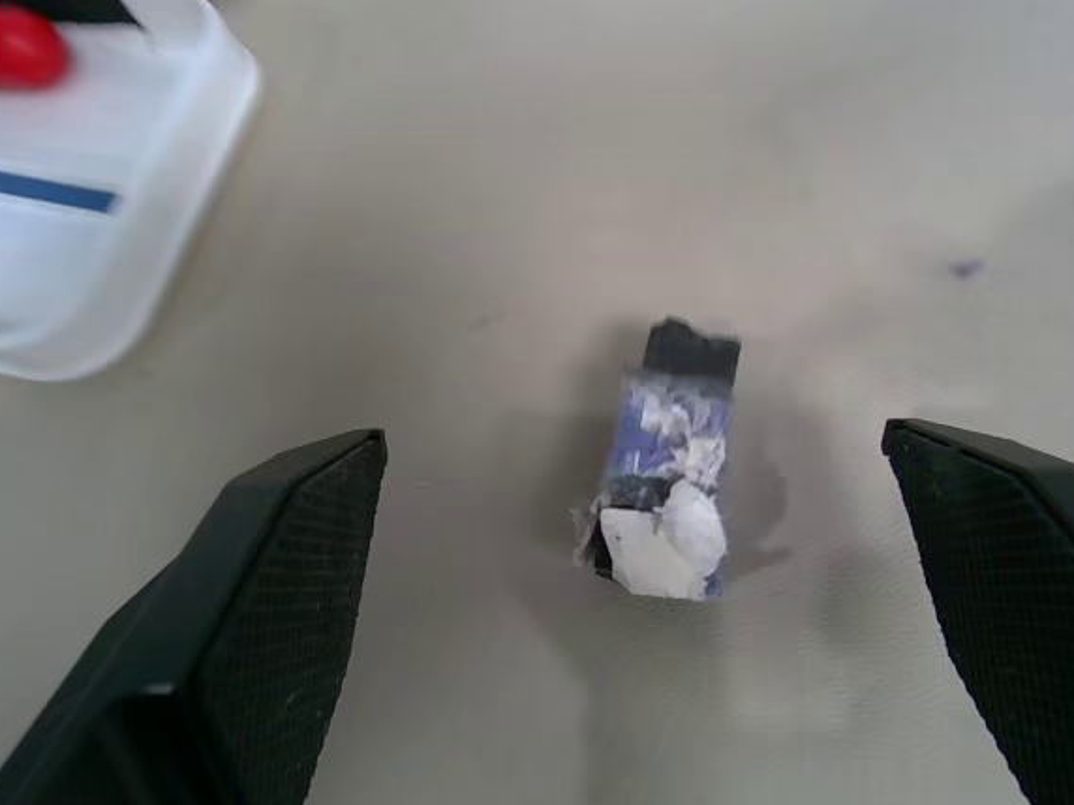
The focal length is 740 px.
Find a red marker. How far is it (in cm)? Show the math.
Position in the image: (27, 47)
Edge pixels: (29, 12), (29, 89)
Size in the image = 89 - 12 = 77 px
True size ≈ 1.8 cm
Distance = focal length × true size / size in the image = 740 × 1.8 / 77 = 17.3 cm
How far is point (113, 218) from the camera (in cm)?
15.1
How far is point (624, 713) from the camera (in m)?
0.117
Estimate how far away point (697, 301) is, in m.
0.139
